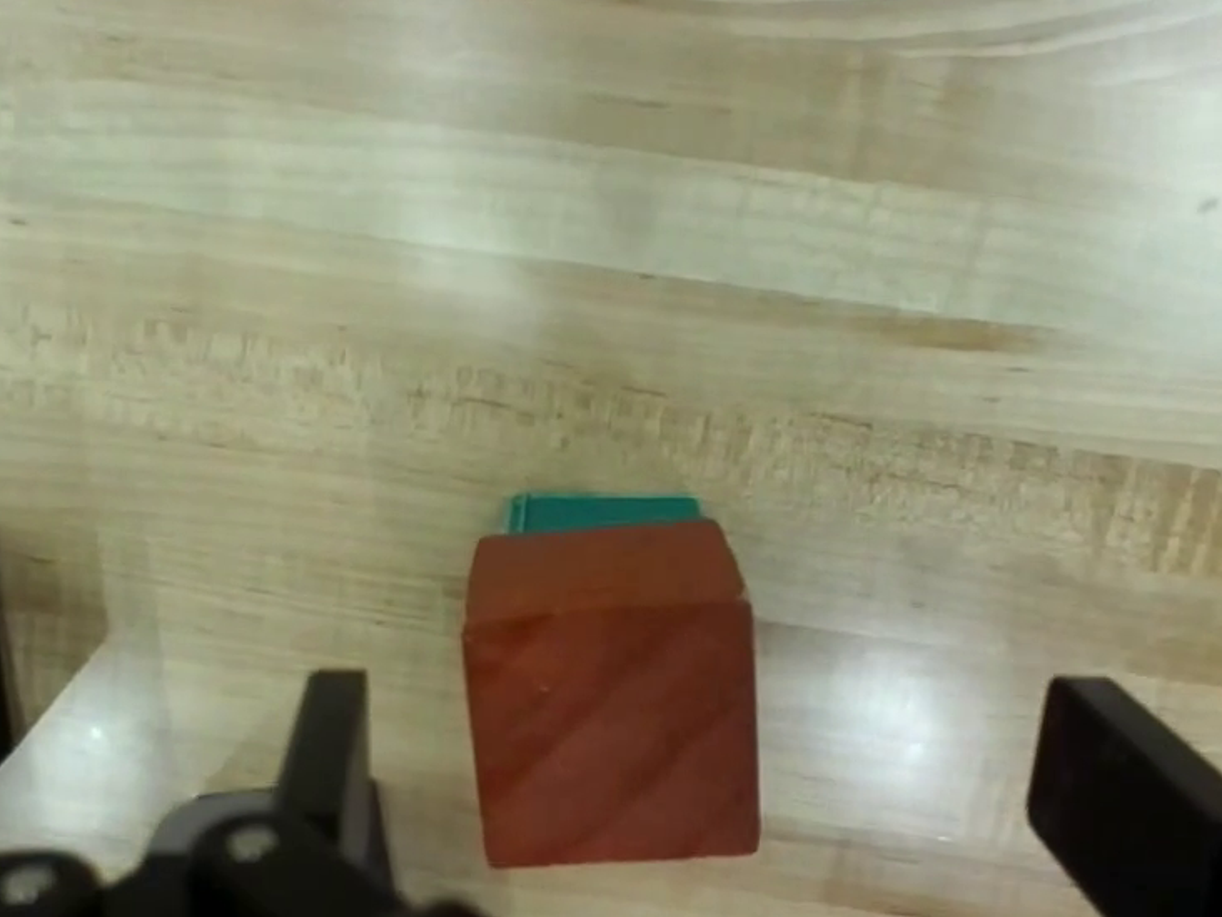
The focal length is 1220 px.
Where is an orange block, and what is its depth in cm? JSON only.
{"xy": [613, 719], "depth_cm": 20.4}
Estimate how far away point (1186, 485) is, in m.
0.288
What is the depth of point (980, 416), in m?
0.286
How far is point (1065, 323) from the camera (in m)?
0.279
